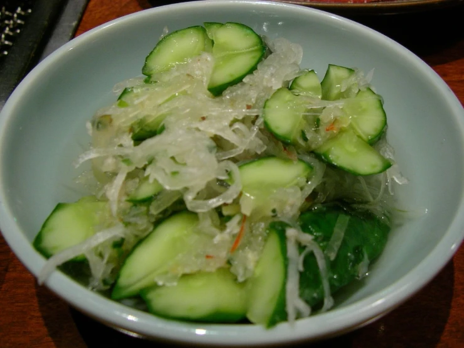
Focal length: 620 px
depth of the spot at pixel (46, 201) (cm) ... 20.5
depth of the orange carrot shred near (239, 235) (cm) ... 17.8
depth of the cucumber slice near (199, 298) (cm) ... 16.4
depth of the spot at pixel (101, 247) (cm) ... 17.9
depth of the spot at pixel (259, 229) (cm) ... 18.2
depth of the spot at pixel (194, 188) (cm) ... 17.9
